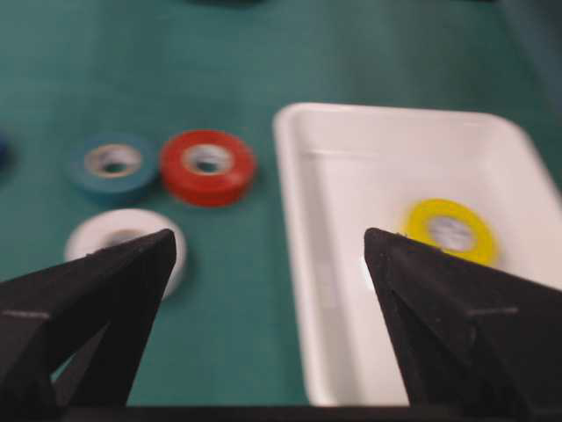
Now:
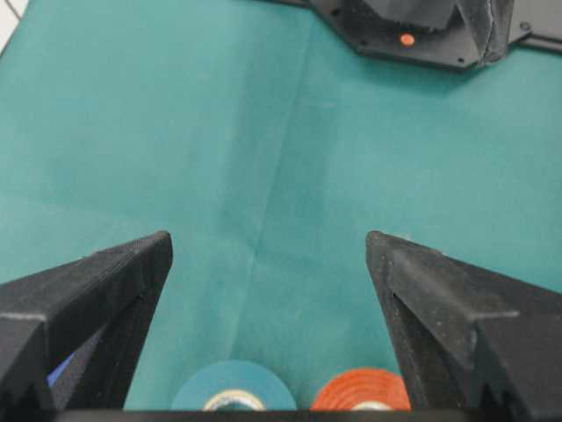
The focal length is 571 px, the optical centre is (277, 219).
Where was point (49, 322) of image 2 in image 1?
on the gripper
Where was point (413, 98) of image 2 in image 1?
[231, 16]
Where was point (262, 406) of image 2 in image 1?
[136, 150]
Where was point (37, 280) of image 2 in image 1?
on the gripper
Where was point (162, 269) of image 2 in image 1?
on the gripper
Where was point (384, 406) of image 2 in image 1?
[216, 144]
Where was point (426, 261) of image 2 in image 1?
on the gripper
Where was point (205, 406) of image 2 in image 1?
[97, 151]
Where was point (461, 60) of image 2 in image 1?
out of view
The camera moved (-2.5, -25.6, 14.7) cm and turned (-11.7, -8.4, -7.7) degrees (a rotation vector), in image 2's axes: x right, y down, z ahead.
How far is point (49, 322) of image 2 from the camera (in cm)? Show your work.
In image 1: it moves with the camera, so can't triangulate
Estimated depth ≈ 8.9 cm
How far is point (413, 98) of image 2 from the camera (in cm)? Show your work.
In image 1: (231, 16)
Lens distortion: small
With the camera's turn undone = (231, 16) rotated by (11.7, 8.4, 7.7) degrees = (354, -127)
Shift in y = -127 - 98 = -225 px
Pixels from centre = -127 - 219 = -346 px
Depth = (focal length × move down - pixels from centre × move ahead) / shift = (571 × (-25.6) - (-346) × 14.7) / (-225) = (-14617.6 - (-5086.2)) / (-225) = -9531.4 / (-225) = 42.4 cm
